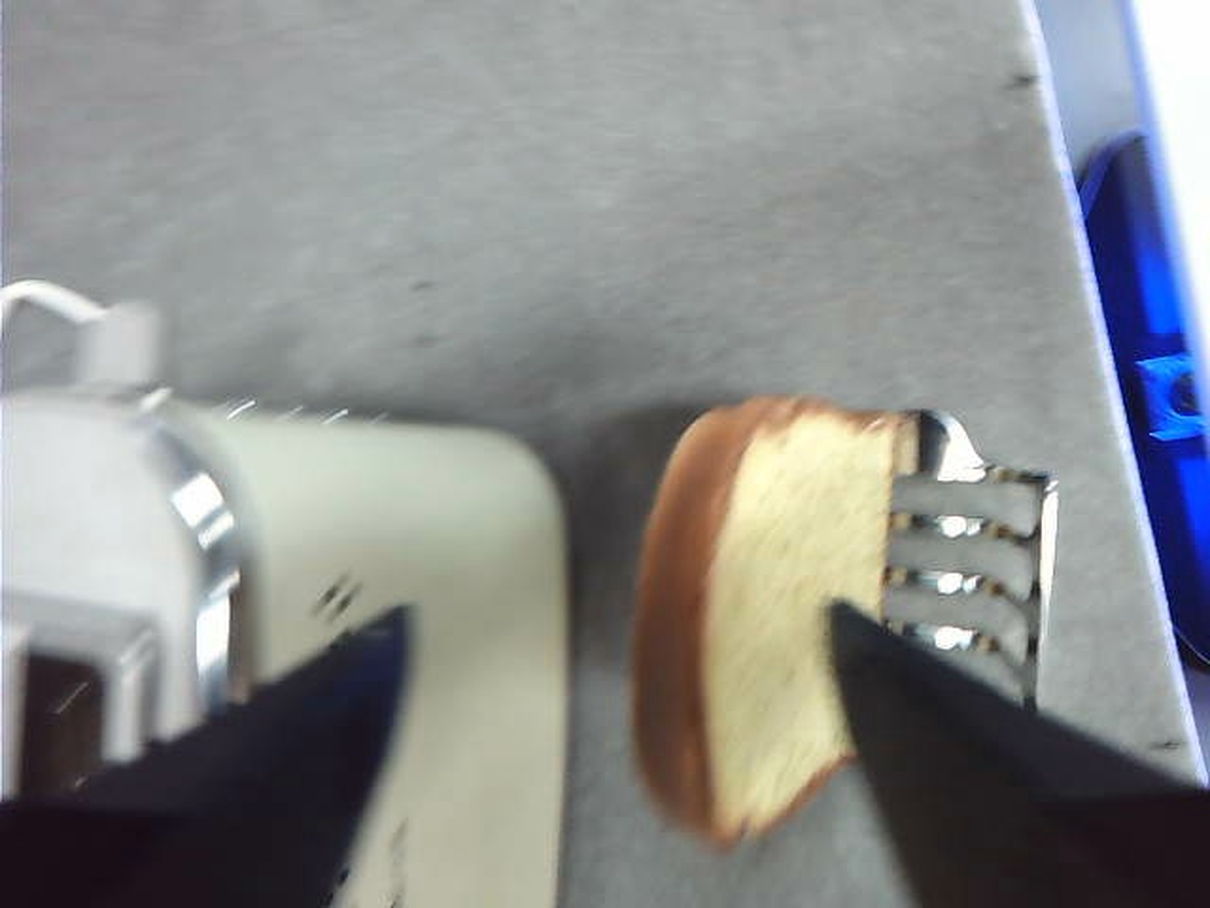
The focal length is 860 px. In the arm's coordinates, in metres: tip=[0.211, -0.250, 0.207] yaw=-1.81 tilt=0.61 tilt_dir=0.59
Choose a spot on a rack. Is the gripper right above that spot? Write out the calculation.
Rack: at (972, 549)
Where the gripper would land: (618, 628)
Gap right in the image ≈ 0.033 m
Gap up in the image ≈ 0.000 m
Image right, in the arm's axes = (cos(yaw), sin(yaw)) = (cos(-1.81), sin(-1.81)) = (-0.237, -0.972)
Image up, in the arm's axes = (-sin(yaw), cos(yaw)) = (0.972, -0.237)
Move = gap right × image right + gap up × image up = 0.033 × (-0.237, -0.972) + 0.000 × (0.972, -0.237) = (-0.008, -0.032) m
Target = tip + move = (0.211, -0.250) + (-0.008, -0.032) = (0.203, -0.282) m
Distance to move = √((-0.008)² + (-0.032)²) = 0.033 m
Lined up (within 0.02 m)? 0.033 ≥ 0.02, so no
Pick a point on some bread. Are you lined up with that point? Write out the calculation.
Bread: at (774, 627)
Where the gripper would land: (618, 628)
Gap right in the image ≈ -0.004 m
Gap up in the image ≈ -0.013 m
Image right, in the arm's axes = (cos(yaw), sin(yaw)) = (cos(-1.81), sin(-1.81)) = (-0.237, -0.972)
Image up, in the arm's axes = (-sin(yaw), cos(yaw)) = (0.972, -0.237)
Move = gap right × image right + gap up × image up = -0.004 × (-0.237, -0.972) + (-0.013) × (0.972, -0.237) = (-0.012, 0.007) m
Target = tip + move = (0.211, -0.250) + (-0.012, 0.007) = (0.199, -0.243) m
Distance to move = √((-0.012)² + 0.007²) = 0.014 m
Lined up (within 0.02 m)? 0.014 < 0.02, so yes
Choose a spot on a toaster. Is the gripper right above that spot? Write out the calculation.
Toaster: at (418, 570)
Where the gripper would land: (618, 628)
Gap right in the image ≈ -0.104 m
Gap up in the image ≈ -0.002 m
Image right, in the arm's axes = (cos(yaw), sin(yaw)) = (cos(-1.81), sin(-1.81)) = (-0.237, -0.972)
Image up, in the arm's axes = (-sin(yaw), cos(yaw)) = (0.972, -0.237)
Move = gap right × image right + gap up × image up = -0.104 × (-0.237, -0.972) + (-0.002) × (0.972, -0.237) = (0.023, 0.102) m
Target = tip + move = (0.211, -0.250) + (0.023, 0.102) = (0.234, -0.148) m
Distance to move = √(0.023² + 0.102²) = 0.105 m
Lined up (within 0.02 m)? 0.105 ≥ 0.02, so no
